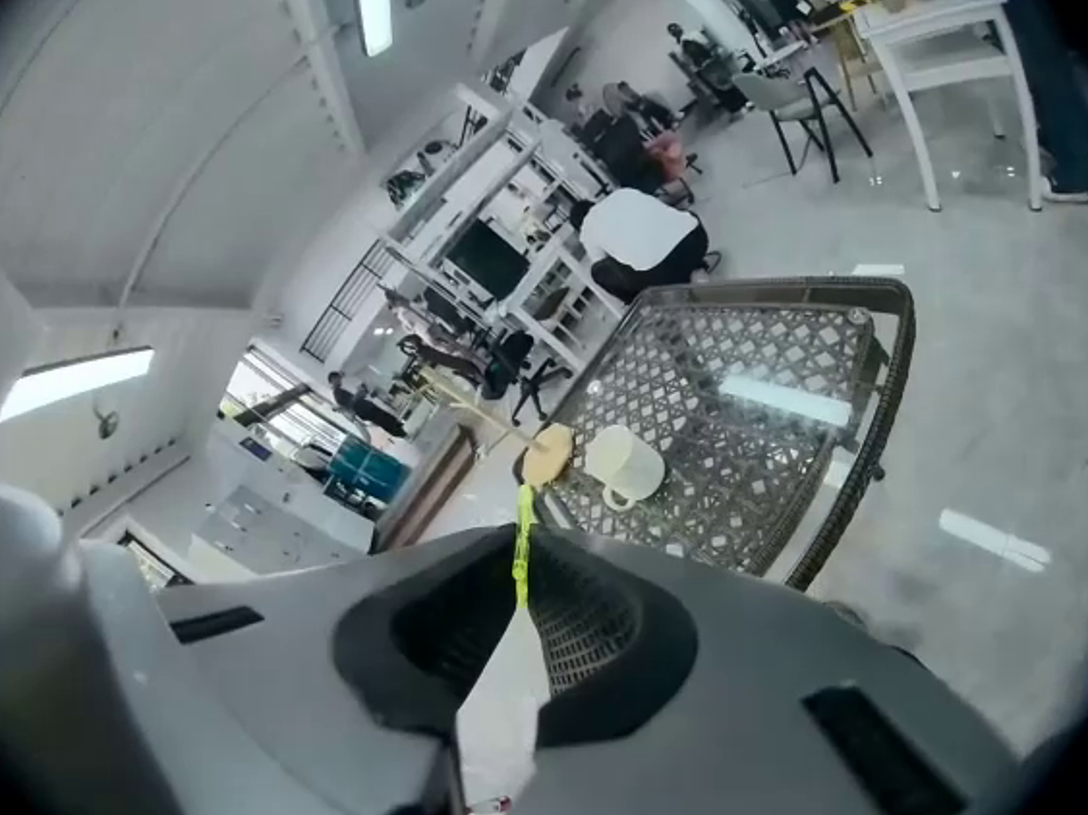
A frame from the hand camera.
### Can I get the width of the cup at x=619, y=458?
about 4.3 in

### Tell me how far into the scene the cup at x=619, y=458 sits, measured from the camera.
about 14.2 in

